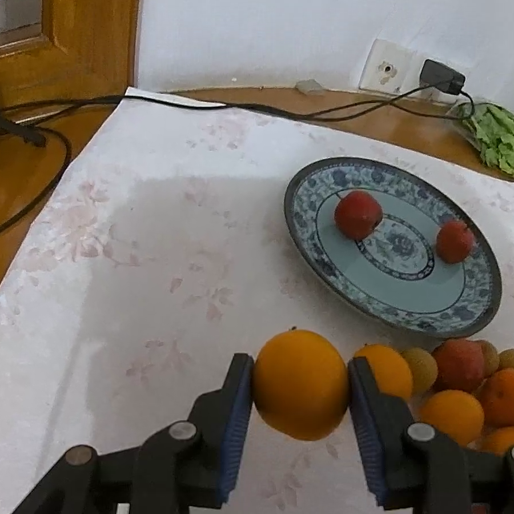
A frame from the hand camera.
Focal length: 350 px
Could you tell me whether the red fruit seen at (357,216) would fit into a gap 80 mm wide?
Yes.
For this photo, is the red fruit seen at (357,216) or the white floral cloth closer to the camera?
When the red fruit seen at (357,216) and the white floral cloth are compared by distance to the camera, the closer is the white floral cloth.
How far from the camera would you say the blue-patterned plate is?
Along the camera's viewing axis, the blue-patterned plate is 229 mm out.
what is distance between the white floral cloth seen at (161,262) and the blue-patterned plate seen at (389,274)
Measured point to point, the white floral cloth seen at (161,262) and the blue-patterned plate seen at (389,274) are 145 mm apart.
